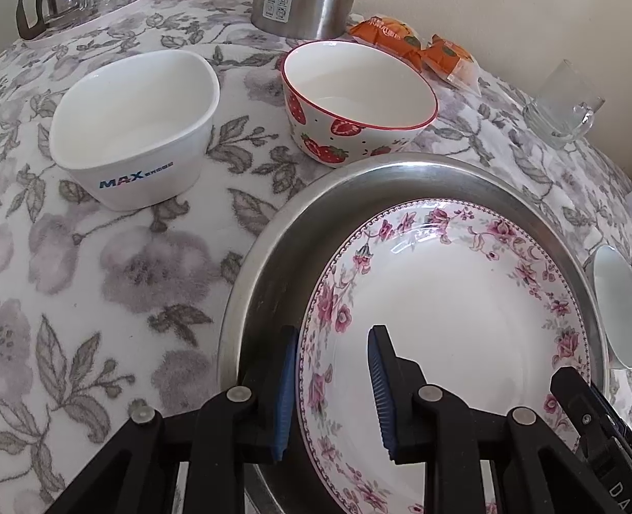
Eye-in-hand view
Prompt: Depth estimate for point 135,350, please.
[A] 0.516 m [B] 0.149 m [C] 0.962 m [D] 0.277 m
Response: [B] 0.149 m

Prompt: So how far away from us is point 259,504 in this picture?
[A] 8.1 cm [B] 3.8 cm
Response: [A] 8.1 cm

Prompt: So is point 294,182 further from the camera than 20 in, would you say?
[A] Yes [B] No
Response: [B] No

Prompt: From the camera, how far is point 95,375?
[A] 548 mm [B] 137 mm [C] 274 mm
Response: [B] 137 mm

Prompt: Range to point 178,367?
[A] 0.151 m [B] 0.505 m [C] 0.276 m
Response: [A] 0.151 m

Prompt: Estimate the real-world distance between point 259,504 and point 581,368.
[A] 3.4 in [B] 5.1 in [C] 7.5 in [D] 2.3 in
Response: [C] 7.5 in

